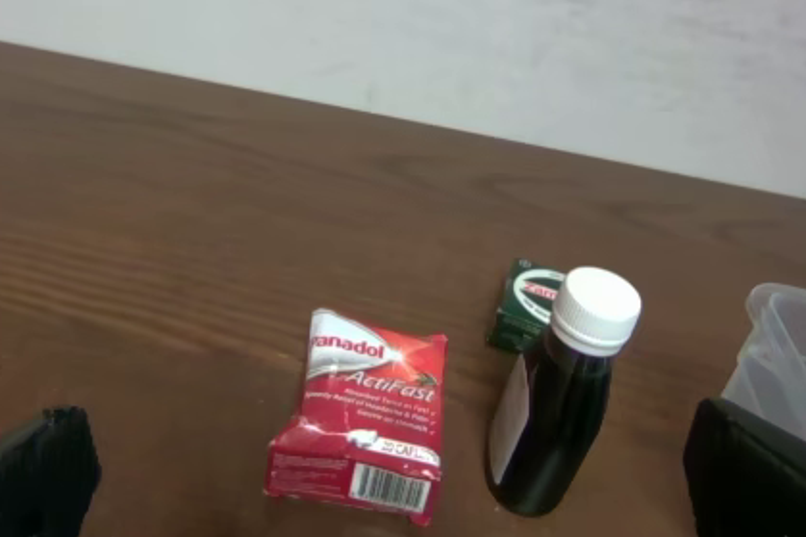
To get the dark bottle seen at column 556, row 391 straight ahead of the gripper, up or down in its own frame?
down
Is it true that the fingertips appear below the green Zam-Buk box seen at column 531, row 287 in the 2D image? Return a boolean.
true
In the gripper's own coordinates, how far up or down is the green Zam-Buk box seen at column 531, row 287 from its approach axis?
down by 13.1 cm
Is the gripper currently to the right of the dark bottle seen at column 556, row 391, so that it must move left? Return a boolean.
false
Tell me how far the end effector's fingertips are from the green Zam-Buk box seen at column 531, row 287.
~29.1 cm
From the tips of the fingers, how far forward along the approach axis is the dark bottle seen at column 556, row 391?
~11.3 cm
